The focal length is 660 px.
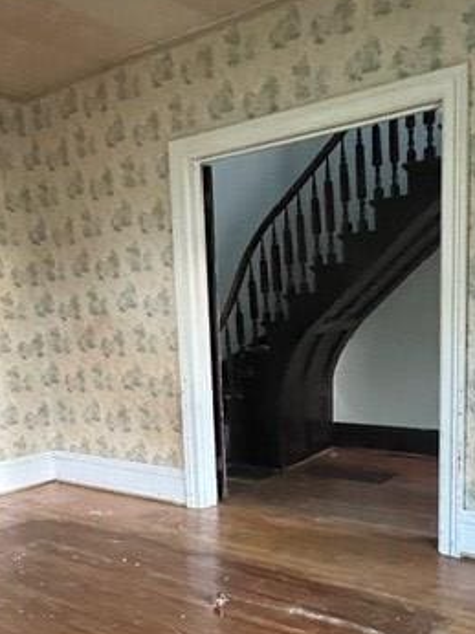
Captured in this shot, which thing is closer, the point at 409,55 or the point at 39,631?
the point at 39,631

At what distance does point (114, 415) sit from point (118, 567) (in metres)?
1.58

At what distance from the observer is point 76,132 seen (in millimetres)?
4737

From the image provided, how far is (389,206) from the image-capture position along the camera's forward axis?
186 inches

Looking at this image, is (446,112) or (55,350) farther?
(55,350)

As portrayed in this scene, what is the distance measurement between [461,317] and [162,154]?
212cm

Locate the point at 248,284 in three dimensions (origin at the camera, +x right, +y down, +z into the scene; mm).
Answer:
(83, -242, 5523)

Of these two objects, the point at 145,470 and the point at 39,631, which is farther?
the point at 145,470

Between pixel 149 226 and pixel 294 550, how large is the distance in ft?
7.38

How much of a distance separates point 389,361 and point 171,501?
2.47 metres

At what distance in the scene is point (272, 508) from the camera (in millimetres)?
4132

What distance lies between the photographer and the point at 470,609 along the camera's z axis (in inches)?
103

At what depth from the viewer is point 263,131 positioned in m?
3.80

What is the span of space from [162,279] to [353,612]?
96.6 inches

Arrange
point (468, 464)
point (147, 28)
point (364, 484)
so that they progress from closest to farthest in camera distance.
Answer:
1. point (468, 464)
2. point (147, 28)
3. point (364, 484)

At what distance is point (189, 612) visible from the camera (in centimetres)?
264

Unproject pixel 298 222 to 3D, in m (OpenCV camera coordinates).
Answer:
(0.46, -0.70, 5.27)

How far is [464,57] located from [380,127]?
194 cm

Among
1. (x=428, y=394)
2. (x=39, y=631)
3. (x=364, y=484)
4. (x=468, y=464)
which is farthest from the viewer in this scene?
(x=428, y=394)

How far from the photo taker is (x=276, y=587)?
2885 mm

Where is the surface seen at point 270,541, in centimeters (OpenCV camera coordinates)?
(18, 125, 351)

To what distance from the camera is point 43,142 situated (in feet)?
16.2

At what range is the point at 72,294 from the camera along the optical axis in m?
4.84
